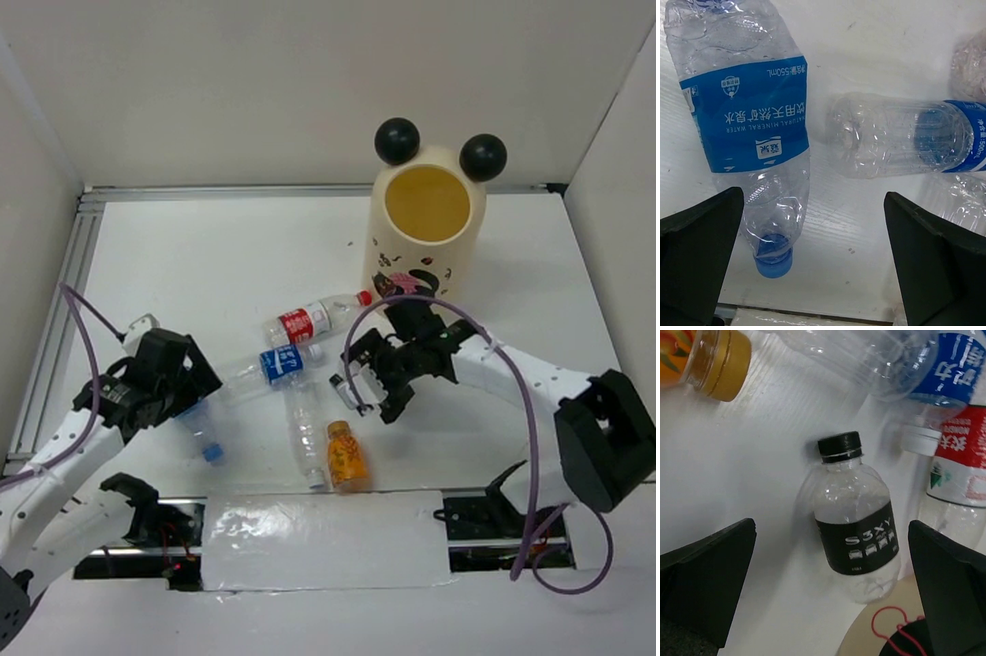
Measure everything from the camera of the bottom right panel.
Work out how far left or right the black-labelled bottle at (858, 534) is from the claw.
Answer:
1.9 cm to the right
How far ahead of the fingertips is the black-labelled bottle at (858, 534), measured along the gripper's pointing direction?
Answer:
1.7 cm
